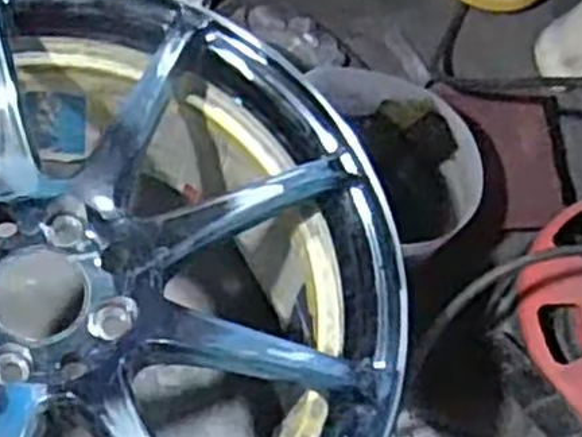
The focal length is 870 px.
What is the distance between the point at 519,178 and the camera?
76.3 centimetres

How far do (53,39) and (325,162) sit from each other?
0.691 feet

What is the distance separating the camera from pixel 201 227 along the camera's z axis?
52.8 cm

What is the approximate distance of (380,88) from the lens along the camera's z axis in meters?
0.74

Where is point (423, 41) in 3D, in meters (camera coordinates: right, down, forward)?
(0.112, -0.157, 0.827)

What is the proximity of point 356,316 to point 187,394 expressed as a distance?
0.20 metres

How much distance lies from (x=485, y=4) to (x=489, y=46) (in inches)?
1.50

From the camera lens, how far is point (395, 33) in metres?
0.83

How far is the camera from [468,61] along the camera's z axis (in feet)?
2.79

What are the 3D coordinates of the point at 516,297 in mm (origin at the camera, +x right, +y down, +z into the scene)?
(163, 60, 700)

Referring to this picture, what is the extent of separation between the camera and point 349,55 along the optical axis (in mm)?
815

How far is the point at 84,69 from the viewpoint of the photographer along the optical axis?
61.7 cm

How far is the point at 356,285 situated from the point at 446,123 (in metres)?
0.22

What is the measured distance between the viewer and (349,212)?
1.848 ft

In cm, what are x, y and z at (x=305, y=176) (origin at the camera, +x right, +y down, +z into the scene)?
(0.6, -2.6, 55.1)

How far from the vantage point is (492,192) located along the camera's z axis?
77.5 centimetres
